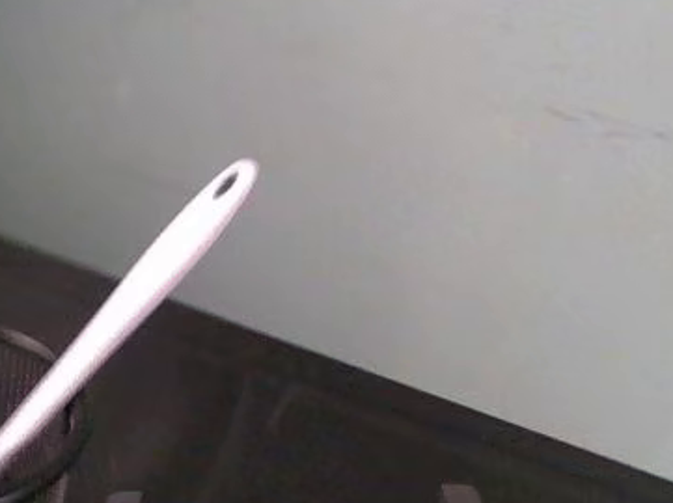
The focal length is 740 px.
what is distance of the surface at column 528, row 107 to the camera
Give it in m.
0.688 meters
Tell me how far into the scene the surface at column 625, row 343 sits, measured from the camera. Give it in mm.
757 millimeters
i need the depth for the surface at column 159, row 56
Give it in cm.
73.1 centimeters
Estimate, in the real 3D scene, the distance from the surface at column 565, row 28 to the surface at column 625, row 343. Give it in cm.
31.0 centimeters
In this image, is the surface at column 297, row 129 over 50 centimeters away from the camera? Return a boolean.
True
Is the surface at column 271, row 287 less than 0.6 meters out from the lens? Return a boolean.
False
